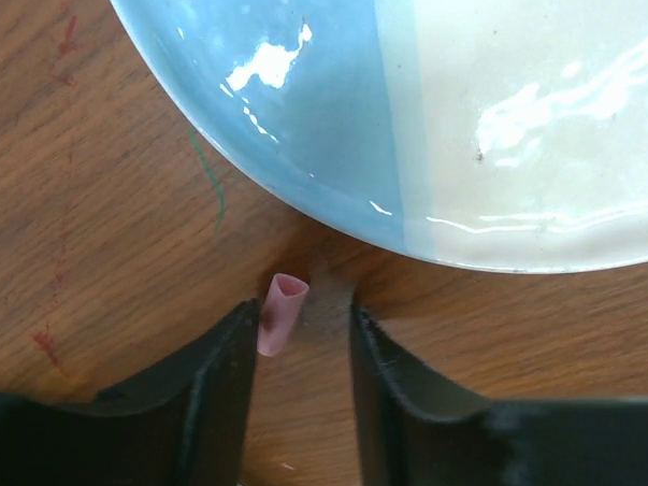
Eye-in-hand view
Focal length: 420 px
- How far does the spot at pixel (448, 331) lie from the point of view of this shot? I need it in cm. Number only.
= 14.7
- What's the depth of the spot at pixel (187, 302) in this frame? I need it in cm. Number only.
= 16.1
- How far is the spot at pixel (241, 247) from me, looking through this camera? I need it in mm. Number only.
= 144
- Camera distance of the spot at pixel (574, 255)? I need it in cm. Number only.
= 11.2
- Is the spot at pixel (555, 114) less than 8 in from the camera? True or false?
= True
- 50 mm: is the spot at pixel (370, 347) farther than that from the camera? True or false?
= True
